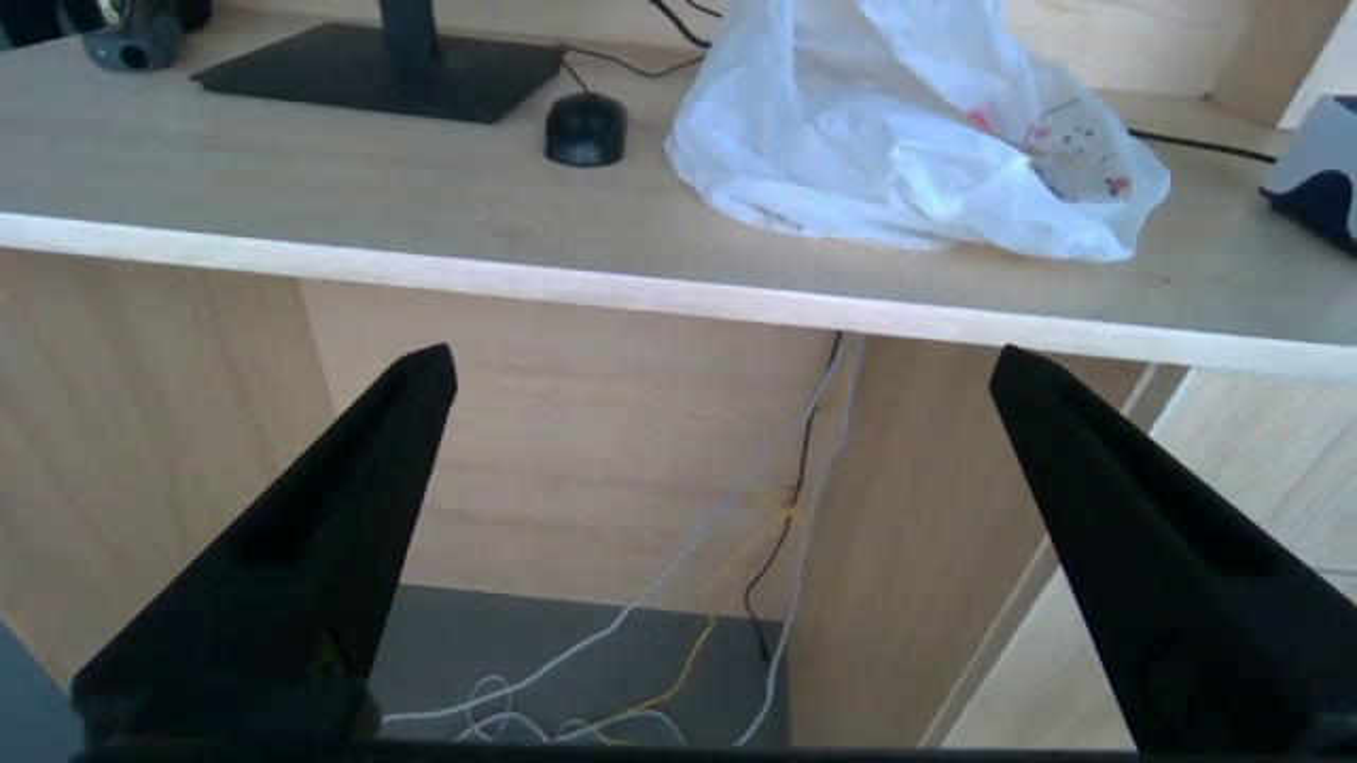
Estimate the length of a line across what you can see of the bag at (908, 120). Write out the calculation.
True span ≈ 26.0 cm
Endpoints: (684, 104), (1128, 136)
Apparent span = √((1128 − 684)² + (136 − 104)²) = 445 px
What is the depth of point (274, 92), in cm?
48.9
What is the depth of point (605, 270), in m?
0.323
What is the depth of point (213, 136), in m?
0.429
